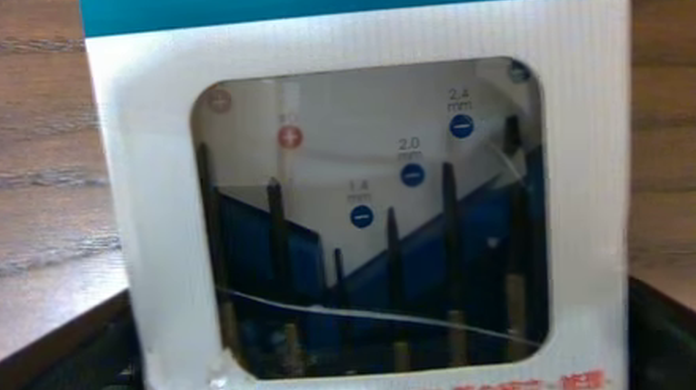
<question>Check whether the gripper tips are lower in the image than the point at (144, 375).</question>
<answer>no</answer>
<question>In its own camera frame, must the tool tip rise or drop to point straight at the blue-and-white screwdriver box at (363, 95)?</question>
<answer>up</answer>
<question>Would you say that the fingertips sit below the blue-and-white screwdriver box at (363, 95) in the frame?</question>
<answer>yes</answer>
